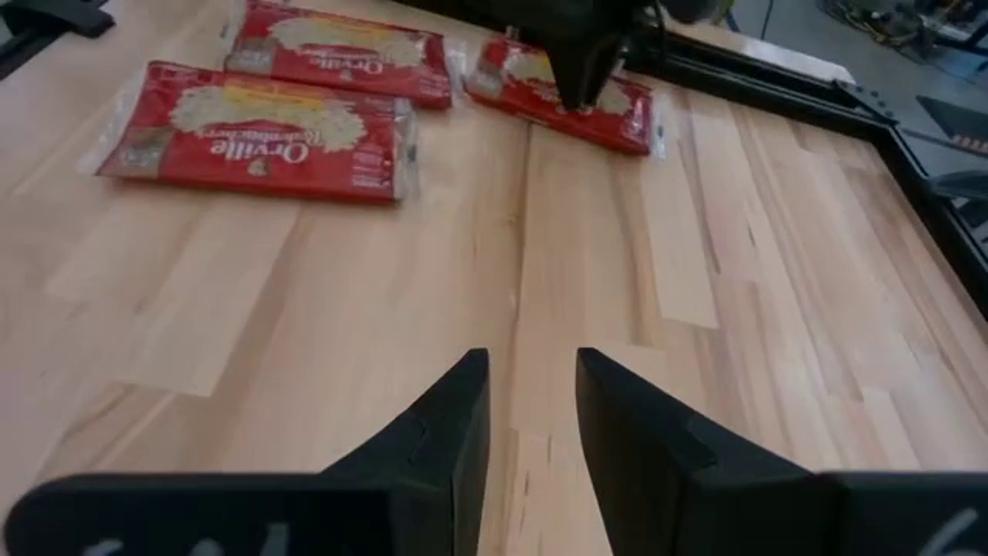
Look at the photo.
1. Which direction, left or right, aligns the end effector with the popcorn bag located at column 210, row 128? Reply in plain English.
The lateral correction needed for the popcorn bag located at column 210, row 128 is to the left.
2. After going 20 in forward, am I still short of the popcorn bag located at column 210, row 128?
No
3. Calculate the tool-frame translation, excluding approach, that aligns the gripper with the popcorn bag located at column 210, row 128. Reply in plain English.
Aligning the claw with the popcorn bag located at column 210, row 128 in the gripper's own frame takes 7.3 in to the left and 1.4 in up.
